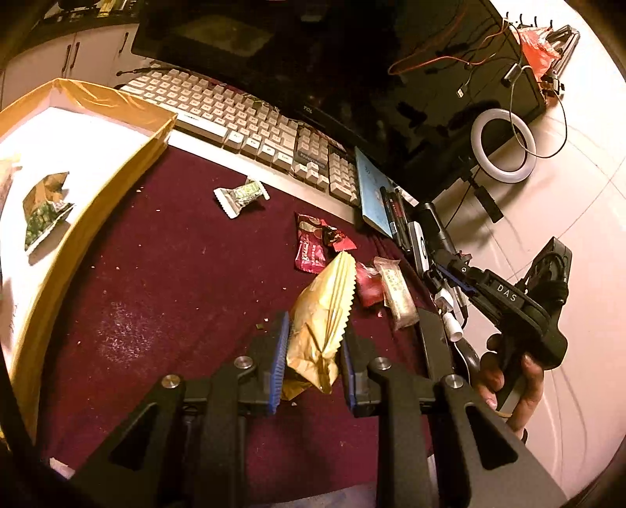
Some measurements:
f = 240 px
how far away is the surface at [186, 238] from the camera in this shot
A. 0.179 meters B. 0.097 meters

A

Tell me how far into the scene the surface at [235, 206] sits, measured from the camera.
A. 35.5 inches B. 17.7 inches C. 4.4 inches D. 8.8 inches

D

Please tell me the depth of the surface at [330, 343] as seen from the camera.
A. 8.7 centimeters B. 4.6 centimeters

A

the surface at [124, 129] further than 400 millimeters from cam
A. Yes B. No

B

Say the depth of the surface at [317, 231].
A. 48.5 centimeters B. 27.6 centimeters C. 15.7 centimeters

B

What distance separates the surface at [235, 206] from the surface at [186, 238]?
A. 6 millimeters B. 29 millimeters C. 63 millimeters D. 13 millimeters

C

